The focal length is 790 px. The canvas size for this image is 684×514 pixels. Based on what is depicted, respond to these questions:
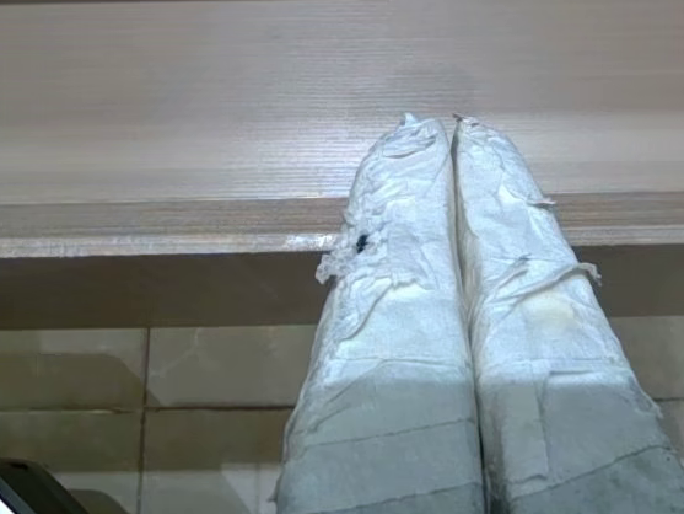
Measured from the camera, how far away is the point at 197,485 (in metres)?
0.67

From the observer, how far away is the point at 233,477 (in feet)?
2.21

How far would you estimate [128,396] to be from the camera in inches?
26.81

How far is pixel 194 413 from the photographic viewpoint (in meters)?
0.68

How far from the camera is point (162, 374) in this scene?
681 mm

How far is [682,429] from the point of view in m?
0.67

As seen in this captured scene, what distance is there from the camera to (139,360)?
682mm

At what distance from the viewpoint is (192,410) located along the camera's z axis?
680 millimetres

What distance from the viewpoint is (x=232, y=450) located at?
676 mm
